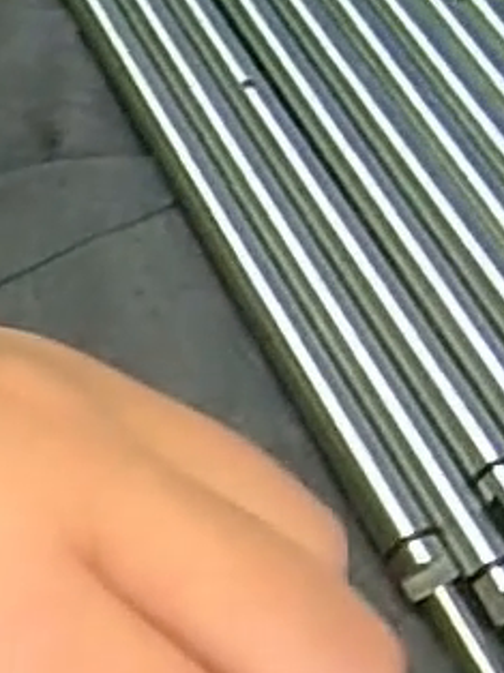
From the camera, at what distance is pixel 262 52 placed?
21.2 centimetres

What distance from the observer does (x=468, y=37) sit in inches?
8.51

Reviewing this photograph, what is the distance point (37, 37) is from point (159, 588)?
0.138 meters

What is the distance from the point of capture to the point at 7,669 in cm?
10.3

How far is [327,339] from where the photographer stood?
0.186 metres

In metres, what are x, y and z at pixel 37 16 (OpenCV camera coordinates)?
(-0.040, -0.060, 0.228)

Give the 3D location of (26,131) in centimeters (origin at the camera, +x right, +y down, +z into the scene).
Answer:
(-3.9, -3.6, 21.3)

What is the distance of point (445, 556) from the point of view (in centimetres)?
16.7

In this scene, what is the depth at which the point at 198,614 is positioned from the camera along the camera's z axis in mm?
116

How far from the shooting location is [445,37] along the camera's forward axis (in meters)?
0.216

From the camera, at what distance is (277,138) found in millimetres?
205

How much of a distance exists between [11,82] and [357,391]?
8.7cm

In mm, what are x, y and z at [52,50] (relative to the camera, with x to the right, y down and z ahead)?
(-36, -52, 223)

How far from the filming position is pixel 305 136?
204 millimetres
